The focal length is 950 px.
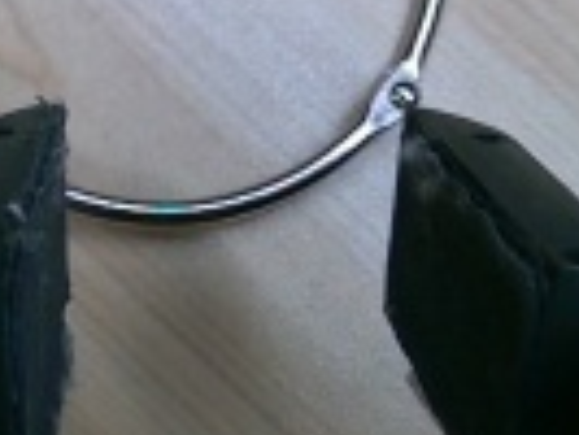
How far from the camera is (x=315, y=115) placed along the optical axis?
14.1cm

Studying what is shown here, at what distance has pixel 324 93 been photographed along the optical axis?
142 mm

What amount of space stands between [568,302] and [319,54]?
0.248 ft

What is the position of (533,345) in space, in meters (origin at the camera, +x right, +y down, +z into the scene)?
(0.018, 0.010, 0.077)

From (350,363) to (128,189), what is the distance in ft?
0.130

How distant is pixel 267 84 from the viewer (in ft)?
0.459

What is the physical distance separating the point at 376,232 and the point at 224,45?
3.5 cm

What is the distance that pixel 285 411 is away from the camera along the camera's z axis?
0.134 m

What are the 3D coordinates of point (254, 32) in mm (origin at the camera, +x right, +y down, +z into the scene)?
(-6, -28, 141)

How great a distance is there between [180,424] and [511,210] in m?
0.064

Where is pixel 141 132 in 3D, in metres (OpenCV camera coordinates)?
(-0.021, -0.012, 0.134)

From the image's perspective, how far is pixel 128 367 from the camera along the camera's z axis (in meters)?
0.129

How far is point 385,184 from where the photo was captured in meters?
0.142

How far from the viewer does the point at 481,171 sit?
0.090 meters

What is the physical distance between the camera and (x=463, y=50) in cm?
14.9

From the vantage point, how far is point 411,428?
0.138 metres
